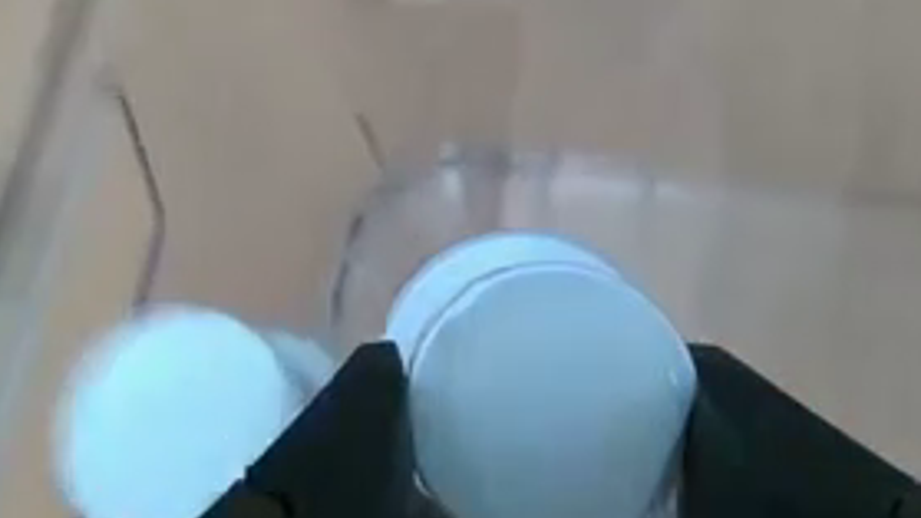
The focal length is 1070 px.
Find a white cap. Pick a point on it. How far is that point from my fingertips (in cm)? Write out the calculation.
Where the fingertips would meet: at (547, 387), depth ≈ 11.0 cm
White cap: at (186, 397), depth ≈ 10.9 cm
Ahead = object depth − fingertip depth = 10.9 − 11.0 = -0.1 cm
Right of the fingertips ≈ -3.7 cm
Down from the fingertips ≈ 0.1 cm
Total distance = √(ahead² + right² + down²) = √((-0.1)² + (-3.7)² + 0.1²) = 3.7 cm
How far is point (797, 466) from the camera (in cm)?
7.7
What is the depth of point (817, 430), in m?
0.084
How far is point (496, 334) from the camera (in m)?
0.096
